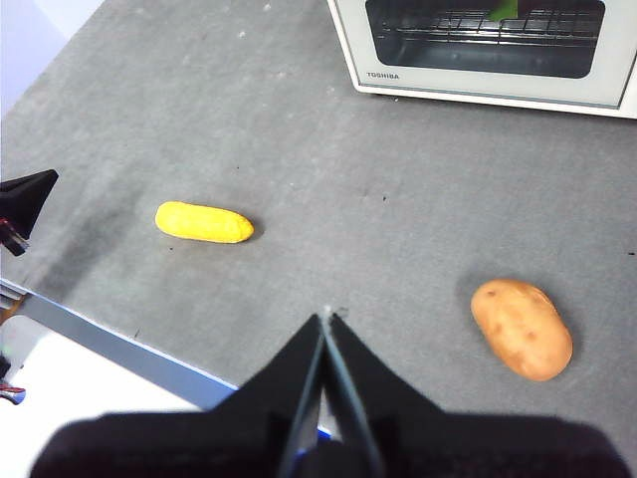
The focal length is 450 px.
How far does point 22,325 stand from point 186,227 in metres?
0.26

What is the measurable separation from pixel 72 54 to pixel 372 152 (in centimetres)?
69.4

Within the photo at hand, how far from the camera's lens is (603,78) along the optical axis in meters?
0.43

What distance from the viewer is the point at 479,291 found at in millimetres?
401

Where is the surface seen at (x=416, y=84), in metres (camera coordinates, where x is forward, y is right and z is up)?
(0.538, 0.108, 0.183)

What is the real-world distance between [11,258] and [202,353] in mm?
370

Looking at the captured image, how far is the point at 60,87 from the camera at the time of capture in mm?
839

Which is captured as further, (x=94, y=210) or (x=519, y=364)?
(x=94, y=210)

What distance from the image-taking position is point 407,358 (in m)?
0.43

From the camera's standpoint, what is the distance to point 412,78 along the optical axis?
531mm

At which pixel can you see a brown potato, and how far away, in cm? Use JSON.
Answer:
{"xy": [521, 329], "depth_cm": 35.9}

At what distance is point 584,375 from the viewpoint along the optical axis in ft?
1.25

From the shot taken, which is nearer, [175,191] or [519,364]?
[519,364]

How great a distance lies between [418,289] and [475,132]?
0.21m

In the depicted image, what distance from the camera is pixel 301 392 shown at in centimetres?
8.6

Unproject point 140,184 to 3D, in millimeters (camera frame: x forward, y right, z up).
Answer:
(651, -268, 76)

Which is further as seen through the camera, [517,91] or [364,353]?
[517,91]

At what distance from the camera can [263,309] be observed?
0.50 m
